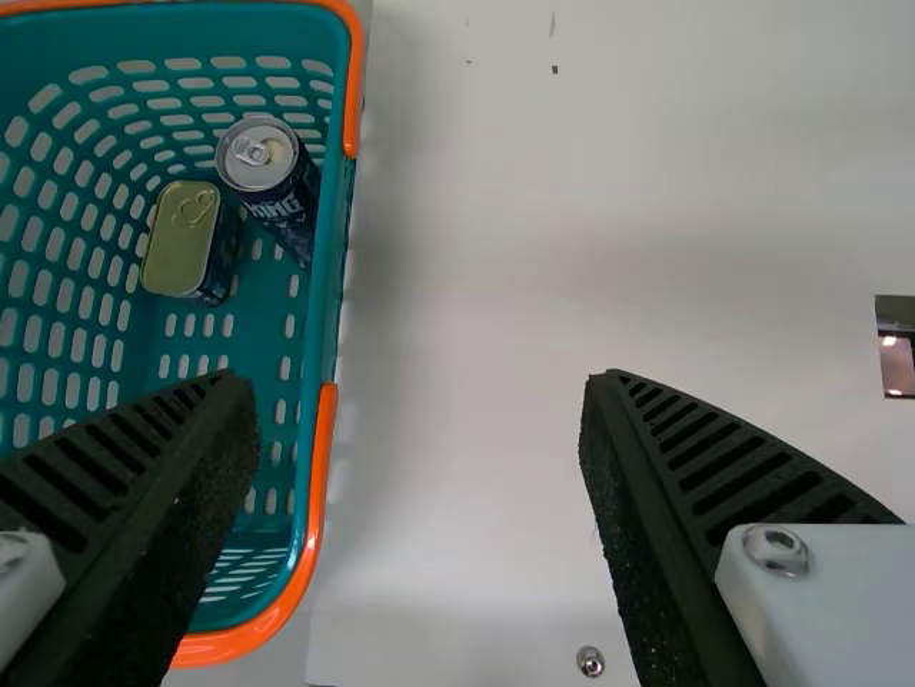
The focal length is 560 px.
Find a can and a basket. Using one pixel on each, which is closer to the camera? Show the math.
Can: pixel (262, 158), depth ≈ 35.3 cm
Basket: pixel (125, 93), depth ≈ 41.7 cm
Comparison: 35.3 < 41.7
Answer: can
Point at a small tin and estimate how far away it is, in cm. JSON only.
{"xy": [195, 236], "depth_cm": 45.6}
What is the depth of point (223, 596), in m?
0.308
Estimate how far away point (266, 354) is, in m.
0.482
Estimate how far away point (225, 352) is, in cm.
48.5
